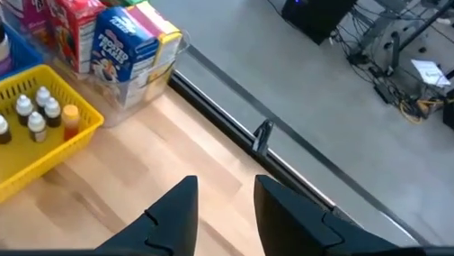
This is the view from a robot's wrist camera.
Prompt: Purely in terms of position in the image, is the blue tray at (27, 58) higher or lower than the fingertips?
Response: Higher

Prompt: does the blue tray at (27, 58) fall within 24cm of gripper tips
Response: No

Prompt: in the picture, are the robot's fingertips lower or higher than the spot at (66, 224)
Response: Higher

